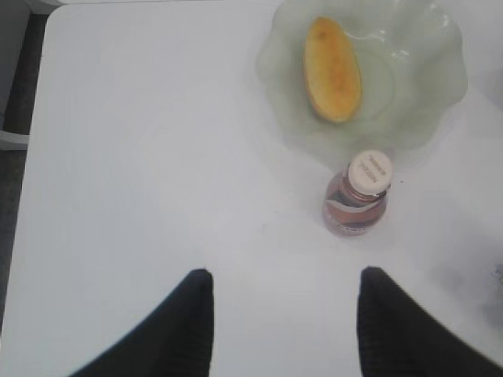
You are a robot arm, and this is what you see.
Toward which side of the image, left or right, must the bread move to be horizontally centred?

left

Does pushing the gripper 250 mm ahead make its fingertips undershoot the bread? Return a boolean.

true

